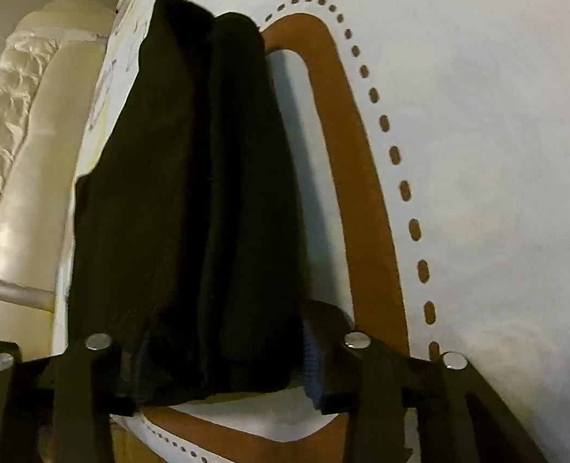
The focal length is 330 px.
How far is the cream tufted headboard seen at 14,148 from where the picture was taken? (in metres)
About 0.944 metres.
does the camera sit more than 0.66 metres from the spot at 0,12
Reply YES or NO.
YES.
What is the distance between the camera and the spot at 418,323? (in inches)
About 3.4 inches.
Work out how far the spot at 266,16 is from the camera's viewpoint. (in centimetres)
About 17.5 centimetres.
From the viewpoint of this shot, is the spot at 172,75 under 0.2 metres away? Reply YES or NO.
YES.
